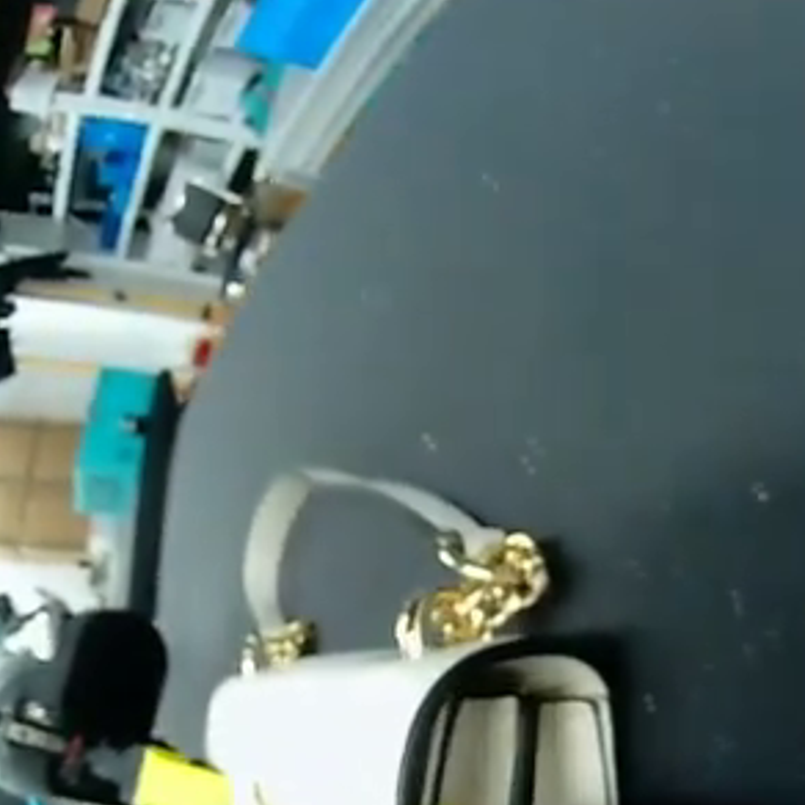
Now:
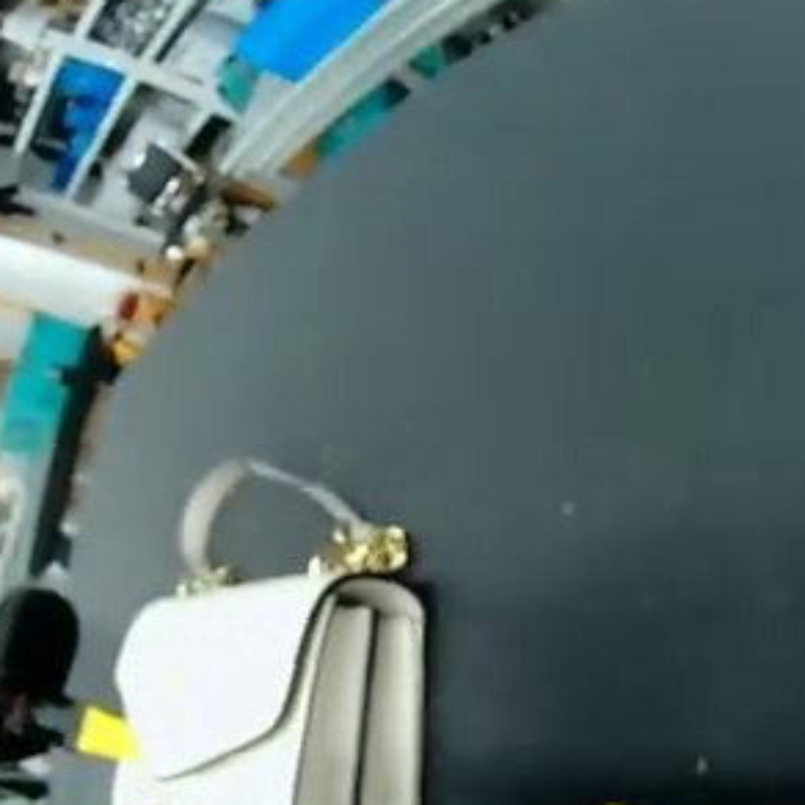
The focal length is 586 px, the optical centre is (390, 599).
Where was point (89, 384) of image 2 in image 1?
[166, 431]
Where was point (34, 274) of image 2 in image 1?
[99, 333]
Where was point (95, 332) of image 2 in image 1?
[163, 378]
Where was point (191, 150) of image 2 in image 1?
[232, 185]
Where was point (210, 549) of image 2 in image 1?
[282, 597]
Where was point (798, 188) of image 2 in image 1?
out of view
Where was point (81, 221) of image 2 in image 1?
[138, 276]
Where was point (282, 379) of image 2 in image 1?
[354, 356]
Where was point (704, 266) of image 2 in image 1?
out of view
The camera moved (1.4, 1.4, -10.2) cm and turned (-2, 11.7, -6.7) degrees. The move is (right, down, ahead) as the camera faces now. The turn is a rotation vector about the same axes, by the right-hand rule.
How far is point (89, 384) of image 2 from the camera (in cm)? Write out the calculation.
In image 1: (166, 431)
Lens distortion: too large to triangulate
Depth by eye ≈ 131.3 cm
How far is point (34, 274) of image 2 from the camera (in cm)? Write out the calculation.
In image 1: (99, 333)
Lens distortion: too large to triangulate
Depth by eye ≈ 263.9 cm
